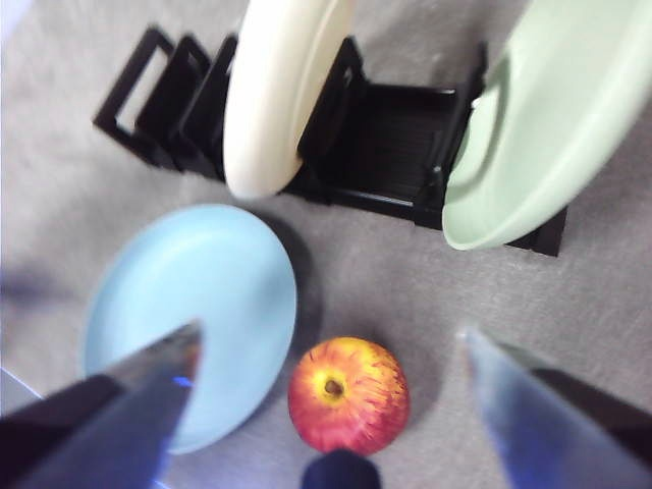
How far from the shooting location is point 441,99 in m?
0.374

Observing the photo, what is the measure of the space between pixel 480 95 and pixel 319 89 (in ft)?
0.396

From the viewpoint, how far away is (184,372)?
0.317 feet

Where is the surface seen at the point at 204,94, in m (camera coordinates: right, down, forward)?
(-0.110, -0.126, 0.390)

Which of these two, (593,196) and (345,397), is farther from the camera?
(593,196)

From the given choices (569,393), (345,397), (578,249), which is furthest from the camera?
(578,249)

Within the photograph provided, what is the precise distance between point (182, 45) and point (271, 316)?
0.267 metres

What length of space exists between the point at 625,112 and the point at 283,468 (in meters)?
0.293

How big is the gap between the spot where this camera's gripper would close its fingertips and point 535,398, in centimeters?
5.3

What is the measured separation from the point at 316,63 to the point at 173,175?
0.245 metres

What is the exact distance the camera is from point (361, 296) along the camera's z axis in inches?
13.74

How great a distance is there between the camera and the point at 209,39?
1.762 feet

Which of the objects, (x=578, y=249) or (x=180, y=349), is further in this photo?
(x=578, y=249)

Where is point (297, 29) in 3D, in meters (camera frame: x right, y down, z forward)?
(-0.019, -0.112, 0.241)

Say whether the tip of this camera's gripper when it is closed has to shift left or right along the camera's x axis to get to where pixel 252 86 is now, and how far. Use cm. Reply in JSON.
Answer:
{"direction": "left", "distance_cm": 4.3}

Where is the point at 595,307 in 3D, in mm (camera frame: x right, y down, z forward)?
(165, 40, 291)

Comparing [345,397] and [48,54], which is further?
[48,54]

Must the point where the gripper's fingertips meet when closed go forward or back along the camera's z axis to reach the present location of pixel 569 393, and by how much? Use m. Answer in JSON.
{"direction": "back", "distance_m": 0.045}

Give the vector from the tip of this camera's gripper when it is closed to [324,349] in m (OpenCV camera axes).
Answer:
(-0.007, 0.035, 0.154)

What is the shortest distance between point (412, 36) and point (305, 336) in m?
0.293

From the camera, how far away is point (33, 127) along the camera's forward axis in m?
0.591

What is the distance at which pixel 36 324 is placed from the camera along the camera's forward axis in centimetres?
45.5

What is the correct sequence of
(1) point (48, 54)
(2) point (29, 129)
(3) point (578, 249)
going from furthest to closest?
(1) point (48, 54) → (2) point (29, 129) → (3) point (578, 249)

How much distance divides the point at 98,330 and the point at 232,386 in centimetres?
14.1

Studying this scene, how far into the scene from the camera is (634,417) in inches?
2.49

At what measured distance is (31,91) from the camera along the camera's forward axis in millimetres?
628

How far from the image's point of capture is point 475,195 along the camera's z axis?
1.052 feet
